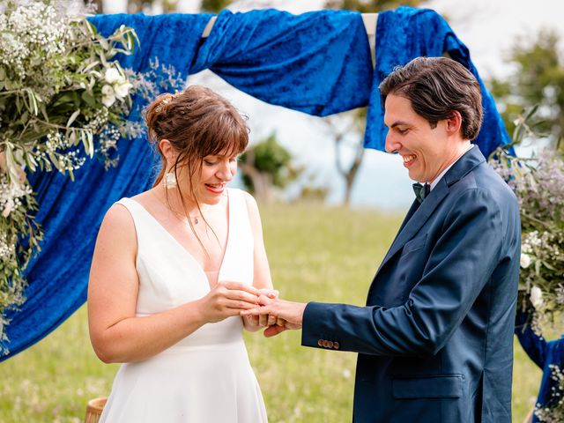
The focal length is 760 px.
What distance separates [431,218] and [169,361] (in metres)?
1.08

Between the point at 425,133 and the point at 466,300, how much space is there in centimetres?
57

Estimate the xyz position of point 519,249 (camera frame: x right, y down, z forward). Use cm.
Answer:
(79, 13, 254)

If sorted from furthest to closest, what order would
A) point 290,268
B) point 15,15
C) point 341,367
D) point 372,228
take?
1. point 372,228
2. point 290,268
3. point 341,367
4. point 15,15

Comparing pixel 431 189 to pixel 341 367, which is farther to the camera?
pixel 341 367

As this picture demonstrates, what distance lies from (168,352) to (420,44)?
6.83 ft

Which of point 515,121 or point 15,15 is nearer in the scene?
point 15,15

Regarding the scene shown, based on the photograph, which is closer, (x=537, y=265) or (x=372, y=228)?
(x=537, y=265)

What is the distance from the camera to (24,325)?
161 inches

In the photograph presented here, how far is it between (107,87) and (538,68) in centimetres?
2638

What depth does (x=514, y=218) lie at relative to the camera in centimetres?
245

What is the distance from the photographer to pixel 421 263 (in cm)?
245

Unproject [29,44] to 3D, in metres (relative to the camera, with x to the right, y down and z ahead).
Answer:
(-1.08, -0.72, 3.27)

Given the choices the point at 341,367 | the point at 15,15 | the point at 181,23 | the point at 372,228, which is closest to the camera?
the point at 15,15

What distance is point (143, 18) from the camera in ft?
13.3

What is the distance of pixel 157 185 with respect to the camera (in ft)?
9.63

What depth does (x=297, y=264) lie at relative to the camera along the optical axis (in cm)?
1012

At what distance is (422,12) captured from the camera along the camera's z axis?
386 cm

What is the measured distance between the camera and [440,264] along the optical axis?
91.5 inches

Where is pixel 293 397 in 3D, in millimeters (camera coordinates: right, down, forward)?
(89, 1499, 6148)

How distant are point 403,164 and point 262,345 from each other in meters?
5.02

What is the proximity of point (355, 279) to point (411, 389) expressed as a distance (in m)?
7.09

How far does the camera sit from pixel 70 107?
3529mm
